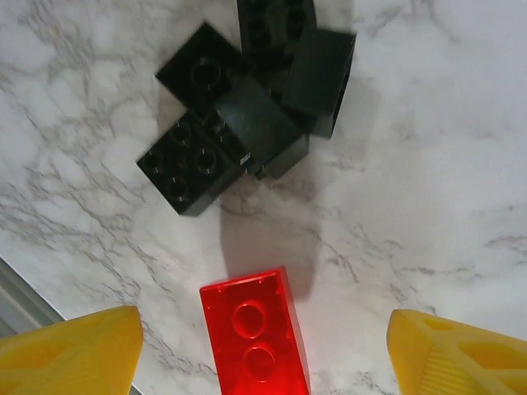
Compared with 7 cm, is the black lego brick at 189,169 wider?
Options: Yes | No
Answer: No
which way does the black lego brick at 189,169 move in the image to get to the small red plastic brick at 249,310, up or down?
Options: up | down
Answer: down
